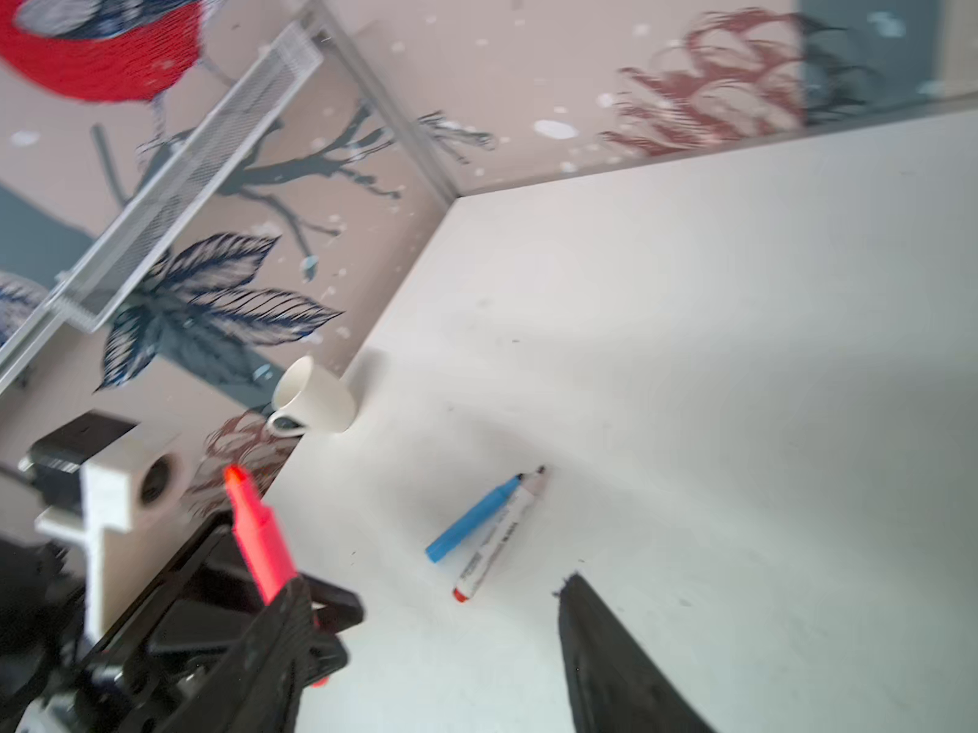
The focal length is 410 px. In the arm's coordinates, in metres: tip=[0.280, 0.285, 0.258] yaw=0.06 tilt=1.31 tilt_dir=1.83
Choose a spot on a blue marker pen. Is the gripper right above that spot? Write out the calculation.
Blue marker pen: pixel (474, 520)
Spot straight below the gripper: (688, 722)
Offset right in the picture ≈ -0.129 m
Offset up in the picture ≈ 0.144 m
Picture right, in the arm's axes = (cos(yaw), sin(yaw)) = (cos(0.06), sin(0.06)) = (0.998, 0.060)
Picture up, in the arm's axes = (-sin(yaw), cos(yaw)) = (-0.060, 0.998)
Move = offset right × picture right + offset up × picture up = -0.129 × (0.998, 0.060) + 0.144 × (-0.060, 0.998) = (-0.137, 0.136) m
Goal = tip + move = (0.280, 0.285) + (-0.137, 0.136) = (0.143, 0.421) m
Distance to move = √((-0.137)² + 0.136²) = 0.193 m
Lined up (within 0.02 m)? 0.193 ≥ 0.02, so no
